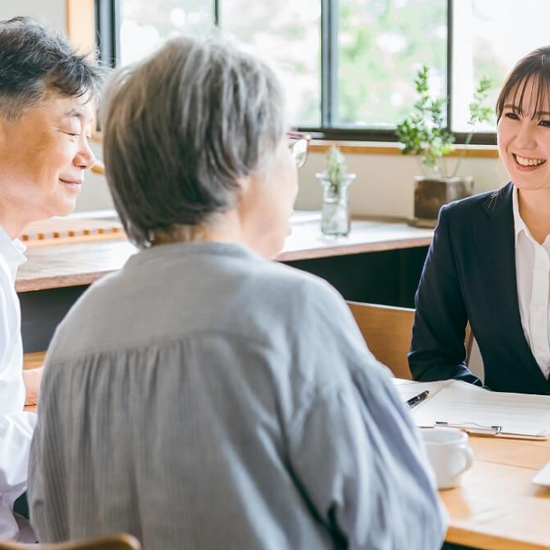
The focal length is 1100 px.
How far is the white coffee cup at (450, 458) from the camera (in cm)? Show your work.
Endpoints: (446, 427), (446, 489)
True size: about 8.0 cm
Apparent size = 489 - 427 = 62 px
Depth = focal length * true size / apparent size = 1100 * 8.0 / 62 = 141.9 cm
